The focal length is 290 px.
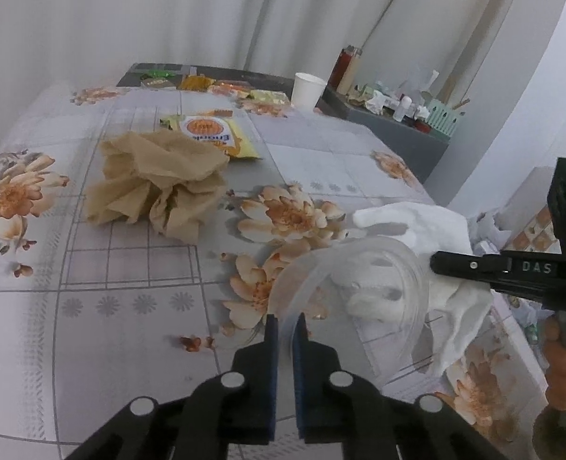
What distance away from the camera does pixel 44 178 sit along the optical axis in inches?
7.91

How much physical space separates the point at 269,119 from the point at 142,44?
2.024ft

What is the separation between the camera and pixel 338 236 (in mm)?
259

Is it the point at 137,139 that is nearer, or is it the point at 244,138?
the point at 137,139

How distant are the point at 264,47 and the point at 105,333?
36.06 inches

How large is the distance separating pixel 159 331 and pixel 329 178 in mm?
249

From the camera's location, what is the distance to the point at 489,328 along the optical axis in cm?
22.8

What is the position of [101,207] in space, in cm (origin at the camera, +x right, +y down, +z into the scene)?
(-12.7, -1.8, 17.4)

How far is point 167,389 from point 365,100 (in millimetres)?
1003

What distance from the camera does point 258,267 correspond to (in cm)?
20.6

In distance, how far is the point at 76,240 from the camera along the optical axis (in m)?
0.17

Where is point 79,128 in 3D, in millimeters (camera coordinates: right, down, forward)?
(-247, -130, 272)

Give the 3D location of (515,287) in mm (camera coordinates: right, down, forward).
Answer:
(165, 36, 152)

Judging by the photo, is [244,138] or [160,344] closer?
[160,344]

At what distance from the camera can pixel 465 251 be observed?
0.19 m

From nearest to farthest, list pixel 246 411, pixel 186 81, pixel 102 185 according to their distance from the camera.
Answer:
pixel 246 411 < pixel 102 185 < pixel 186 81

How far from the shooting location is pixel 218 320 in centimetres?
16.7

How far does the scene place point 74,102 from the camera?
322mm

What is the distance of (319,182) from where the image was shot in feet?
1.03

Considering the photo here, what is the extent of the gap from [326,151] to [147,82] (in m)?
0.40

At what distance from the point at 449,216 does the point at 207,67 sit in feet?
2.54

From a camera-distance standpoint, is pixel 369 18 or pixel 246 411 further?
pixel 369 18

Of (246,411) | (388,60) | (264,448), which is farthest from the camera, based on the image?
(388,60)
